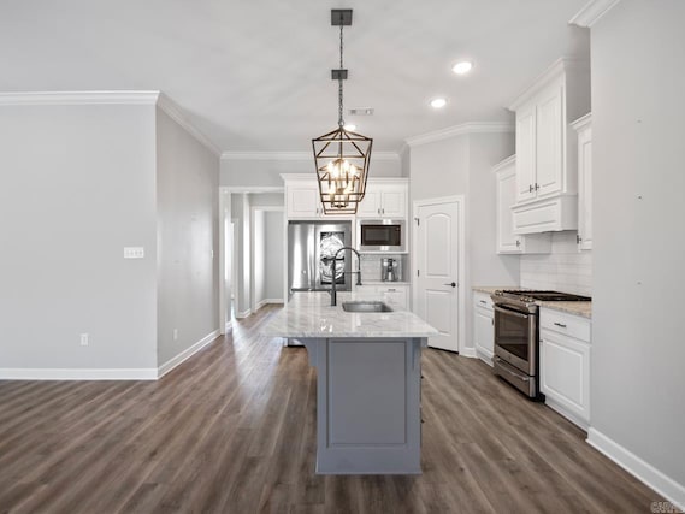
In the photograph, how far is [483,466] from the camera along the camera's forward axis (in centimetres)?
210

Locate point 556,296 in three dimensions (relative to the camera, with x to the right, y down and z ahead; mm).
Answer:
(1880, 351, 3169)

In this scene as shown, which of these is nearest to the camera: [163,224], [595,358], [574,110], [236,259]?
[595,358]

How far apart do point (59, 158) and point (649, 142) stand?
4.78 metres

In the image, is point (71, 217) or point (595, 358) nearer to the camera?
point (595, 358)

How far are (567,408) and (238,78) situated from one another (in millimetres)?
3866

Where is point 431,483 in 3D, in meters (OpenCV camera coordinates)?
(0.48, 1.24, 1.94)

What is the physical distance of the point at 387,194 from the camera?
507cm

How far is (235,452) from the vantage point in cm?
220

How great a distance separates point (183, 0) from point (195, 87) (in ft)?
4.01

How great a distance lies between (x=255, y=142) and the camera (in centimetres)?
498

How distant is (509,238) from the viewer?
4122 millimetres

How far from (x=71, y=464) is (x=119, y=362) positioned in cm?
155

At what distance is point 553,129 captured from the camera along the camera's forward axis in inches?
124

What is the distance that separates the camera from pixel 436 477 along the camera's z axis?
78.4 inches

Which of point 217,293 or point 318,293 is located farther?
point 217,293

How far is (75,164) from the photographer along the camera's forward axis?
3.42 m

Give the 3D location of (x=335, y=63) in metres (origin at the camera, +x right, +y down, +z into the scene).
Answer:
(-0.07, -1.62, 2.92)

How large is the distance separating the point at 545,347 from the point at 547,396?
45 cm

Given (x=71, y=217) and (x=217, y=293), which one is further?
(x=217, y=293)

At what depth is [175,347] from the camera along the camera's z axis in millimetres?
3854

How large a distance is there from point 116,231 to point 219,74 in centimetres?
186

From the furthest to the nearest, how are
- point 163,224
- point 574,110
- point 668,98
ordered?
point 163,224
point 574,110
point 668,98
